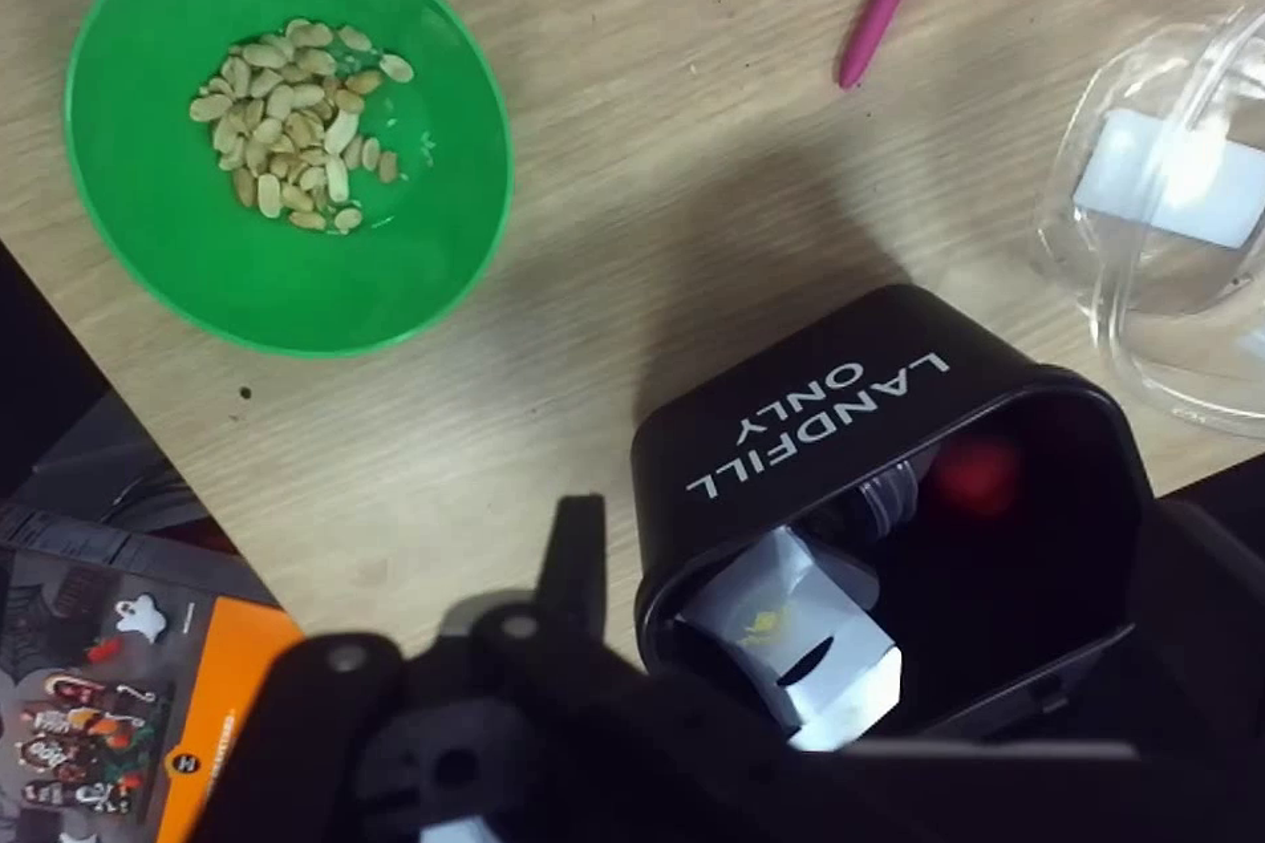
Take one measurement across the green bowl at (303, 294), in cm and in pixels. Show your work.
Real size ~ 15.1 cm
Edge pixels: (68, 144), (510, 144)
Apparent size = 510 - 68 = 442 px
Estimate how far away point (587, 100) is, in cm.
42.0
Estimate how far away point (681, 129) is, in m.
0.431
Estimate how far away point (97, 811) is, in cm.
71.9
